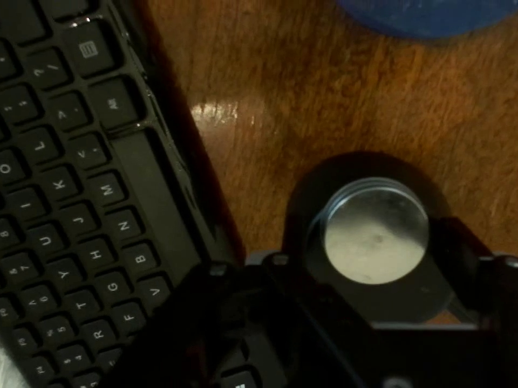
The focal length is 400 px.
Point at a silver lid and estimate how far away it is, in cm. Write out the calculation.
Location: (373, 214)
Opposite edges: (321, 231), (428, 231)
Span in the image = 428 - 321 = 107 px
Actual span ≈ 4.3 cm
Distance = focal length × actual span / span in the image = 400 × 4.3 / 107 = 16.1 cm
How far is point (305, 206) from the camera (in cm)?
17.6
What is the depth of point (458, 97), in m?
0.19
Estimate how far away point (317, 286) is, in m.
0.10
